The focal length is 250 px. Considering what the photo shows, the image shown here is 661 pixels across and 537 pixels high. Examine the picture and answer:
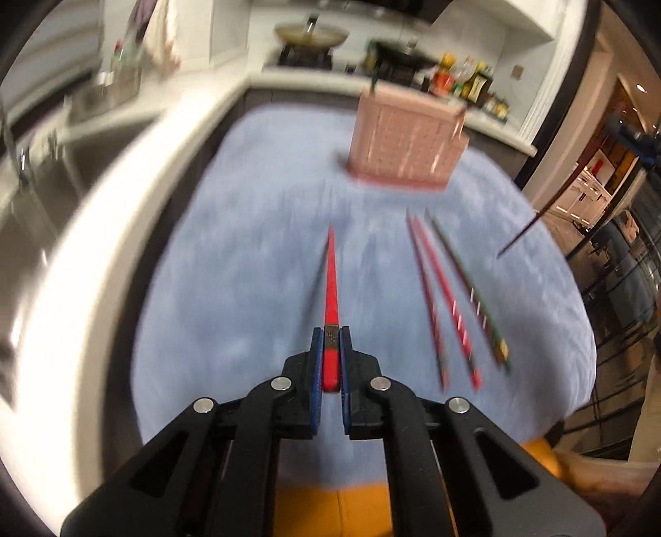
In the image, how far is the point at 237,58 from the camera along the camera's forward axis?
2.568 ft

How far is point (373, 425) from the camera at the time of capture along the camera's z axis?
61 millimetres

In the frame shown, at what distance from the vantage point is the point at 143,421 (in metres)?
0.149

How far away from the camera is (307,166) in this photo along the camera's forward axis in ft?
1.280

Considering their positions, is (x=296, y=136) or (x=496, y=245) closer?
(x=496, y=245)

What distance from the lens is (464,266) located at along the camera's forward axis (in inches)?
12.27

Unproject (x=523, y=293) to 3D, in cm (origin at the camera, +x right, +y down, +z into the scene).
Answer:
(29.0, 3.9, 30.0)

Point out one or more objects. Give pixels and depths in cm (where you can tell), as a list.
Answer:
- red chopstick (331, 281)
- blue cloth (231, 264): 25.2 cm
- pink perforated basket (407, 141): 32.6 cm

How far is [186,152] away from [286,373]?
396 mm

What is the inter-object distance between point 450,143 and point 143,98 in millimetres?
807

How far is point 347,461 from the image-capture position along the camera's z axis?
16.6 cm

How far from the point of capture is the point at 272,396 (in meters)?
0.067

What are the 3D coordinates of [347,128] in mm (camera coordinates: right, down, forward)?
(38, -322, 522)

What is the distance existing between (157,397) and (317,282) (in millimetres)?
198

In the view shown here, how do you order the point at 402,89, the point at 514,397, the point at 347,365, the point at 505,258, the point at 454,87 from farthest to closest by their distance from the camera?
the point at 454,87 → the point at 402,89 → the point at 505,258 → the point at 514,397 → the point at 347,365

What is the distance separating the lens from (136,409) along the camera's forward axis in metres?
0.155

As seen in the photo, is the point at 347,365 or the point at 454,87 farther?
the point at 454,87

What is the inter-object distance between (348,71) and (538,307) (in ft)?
3.244
